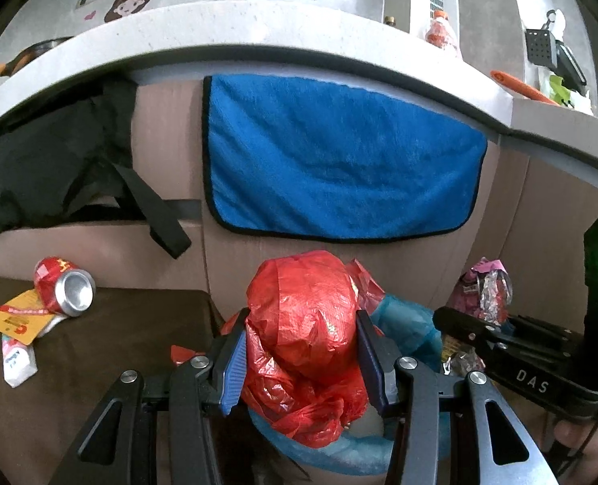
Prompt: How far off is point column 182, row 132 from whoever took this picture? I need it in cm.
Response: 20.9 centimeters

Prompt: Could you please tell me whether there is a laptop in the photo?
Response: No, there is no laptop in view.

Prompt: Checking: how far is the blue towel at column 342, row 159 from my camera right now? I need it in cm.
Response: 23.7 centimeters

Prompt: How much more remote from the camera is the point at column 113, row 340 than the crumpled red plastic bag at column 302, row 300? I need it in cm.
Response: 9.7 centimeters

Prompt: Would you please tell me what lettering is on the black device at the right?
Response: White letters reading "DAS"

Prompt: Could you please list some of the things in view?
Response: There is a blue towel, a red plastic bag, a red can, a black cloth item with a strap, and a gripper.

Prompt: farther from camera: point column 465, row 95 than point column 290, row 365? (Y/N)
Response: Y

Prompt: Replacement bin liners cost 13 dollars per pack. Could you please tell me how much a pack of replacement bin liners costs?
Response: 13 dollars

